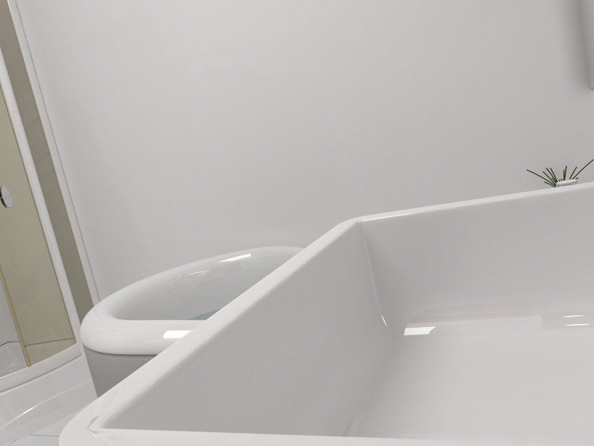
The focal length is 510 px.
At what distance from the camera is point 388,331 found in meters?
0.84

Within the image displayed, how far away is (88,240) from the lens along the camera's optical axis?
2855 mm

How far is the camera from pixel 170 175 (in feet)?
8.38

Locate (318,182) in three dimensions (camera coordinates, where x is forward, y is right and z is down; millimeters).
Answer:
(2266, 96, -178)

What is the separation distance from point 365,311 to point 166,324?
2.79 ft

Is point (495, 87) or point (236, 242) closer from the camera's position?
point (495, 87)

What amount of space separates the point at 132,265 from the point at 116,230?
0.66ft

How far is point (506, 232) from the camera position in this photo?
2.51 feet

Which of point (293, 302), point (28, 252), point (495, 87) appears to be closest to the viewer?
point (293, 302)

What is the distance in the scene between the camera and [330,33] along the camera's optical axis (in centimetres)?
210

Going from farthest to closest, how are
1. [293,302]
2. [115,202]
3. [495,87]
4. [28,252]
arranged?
[115,202], [28,252], [495,87], [293,302]

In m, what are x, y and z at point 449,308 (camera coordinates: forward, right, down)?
(0.82, 0.24, 0.14)

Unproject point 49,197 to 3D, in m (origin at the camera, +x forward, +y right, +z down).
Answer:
(2.68, -1.29, -0.13)

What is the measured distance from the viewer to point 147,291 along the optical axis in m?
2.11

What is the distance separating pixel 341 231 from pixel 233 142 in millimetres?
1686

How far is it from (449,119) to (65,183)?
203cm

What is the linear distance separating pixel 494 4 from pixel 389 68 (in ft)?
1.41

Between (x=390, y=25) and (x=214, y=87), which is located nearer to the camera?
(x=390, y=25)

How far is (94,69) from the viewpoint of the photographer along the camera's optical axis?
2.59 metres

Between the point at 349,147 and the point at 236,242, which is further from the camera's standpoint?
the point at 236,242

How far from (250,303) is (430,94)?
1709mm

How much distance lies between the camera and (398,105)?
207cm

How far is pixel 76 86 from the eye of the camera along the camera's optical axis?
2.65 metres
